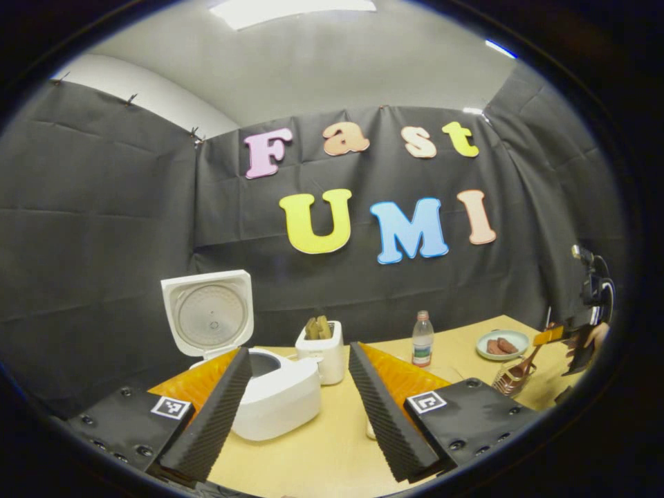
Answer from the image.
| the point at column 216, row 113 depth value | 227 centimetres. |
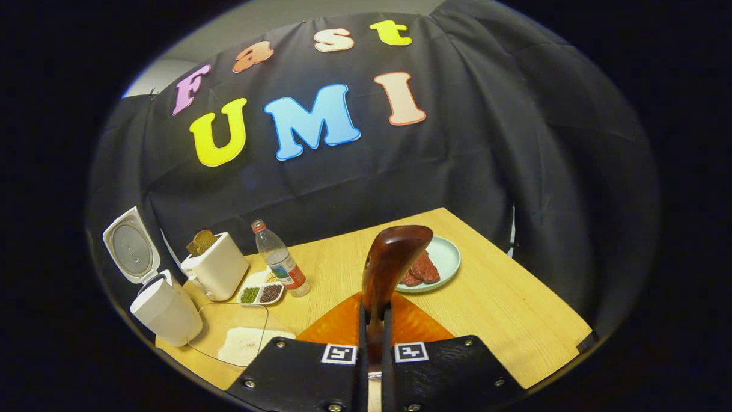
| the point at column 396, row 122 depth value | 71 centimetres. |
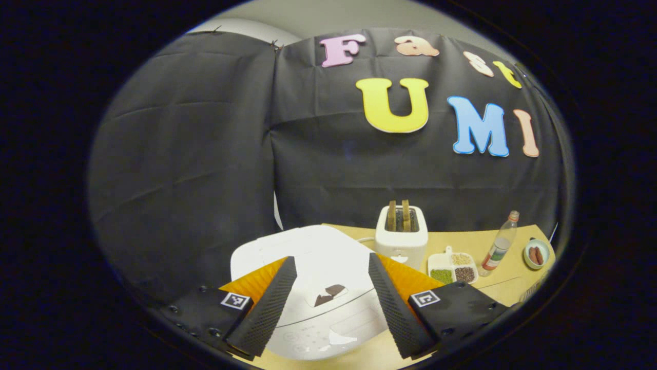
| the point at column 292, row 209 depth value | 97 centimetres. |
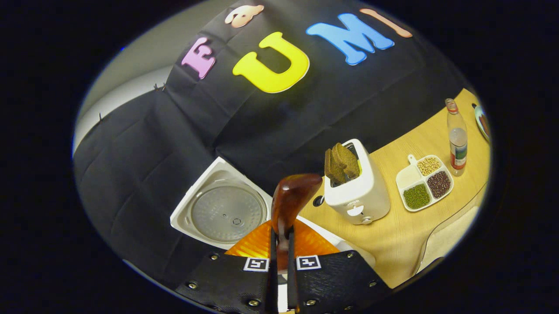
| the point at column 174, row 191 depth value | 78 centimetres. |
